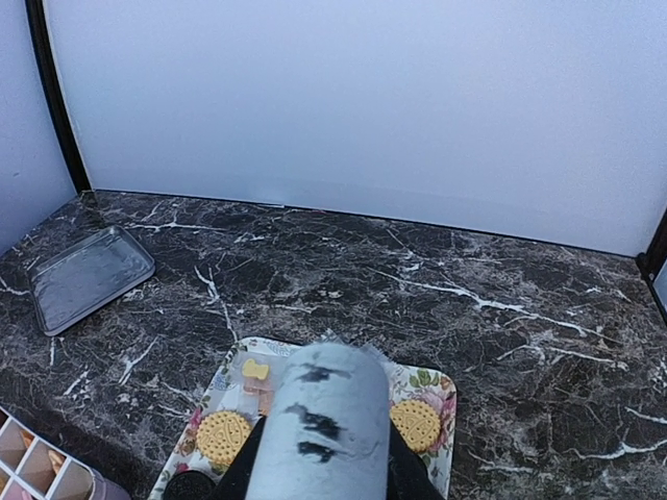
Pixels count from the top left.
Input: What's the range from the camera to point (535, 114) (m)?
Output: 0.396
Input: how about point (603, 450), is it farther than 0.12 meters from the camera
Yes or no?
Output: yes
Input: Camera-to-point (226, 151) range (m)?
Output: 0.575
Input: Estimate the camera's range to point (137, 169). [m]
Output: 0.658
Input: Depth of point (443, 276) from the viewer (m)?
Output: 0.422
